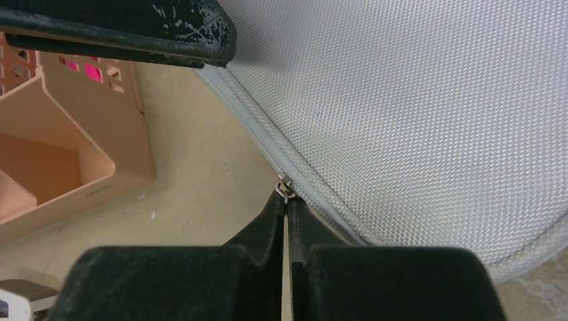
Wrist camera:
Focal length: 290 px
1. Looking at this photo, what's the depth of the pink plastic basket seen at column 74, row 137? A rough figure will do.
Roughly 10 in
